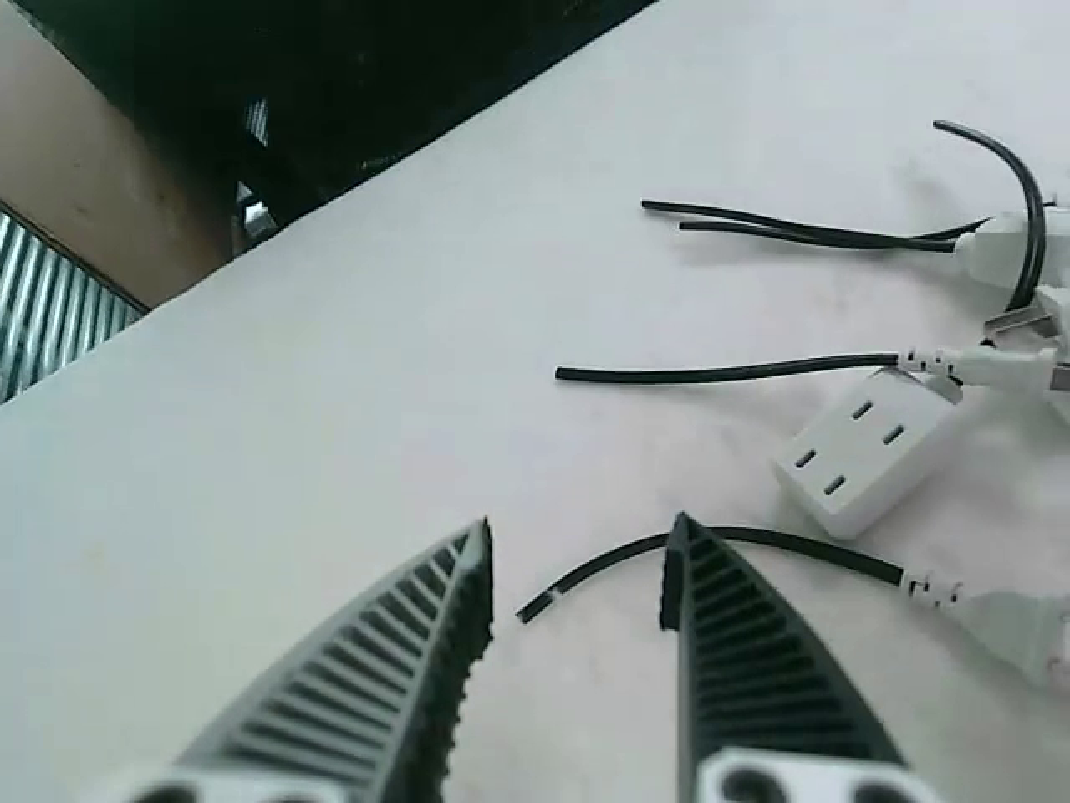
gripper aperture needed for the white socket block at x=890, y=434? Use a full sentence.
Measured across, the white socket block at x=890, y=434 comes to 3.1 centimeters.
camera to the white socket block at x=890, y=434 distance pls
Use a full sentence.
The z-distance from the camera to the white socket block at x=890, y=434 is 21.3 centimeters.
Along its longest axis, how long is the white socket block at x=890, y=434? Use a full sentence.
A ruler laid along the white socket block at x=890, y=434 would read about 4.8 centimeters.
